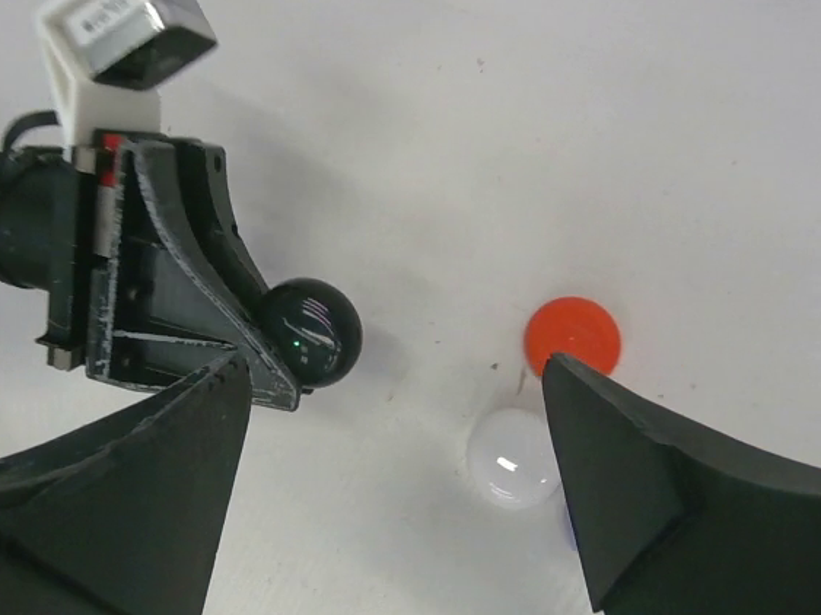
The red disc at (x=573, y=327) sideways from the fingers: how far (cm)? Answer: 8.9 right
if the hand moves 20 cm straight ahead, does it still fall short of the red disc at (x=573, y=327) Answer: no
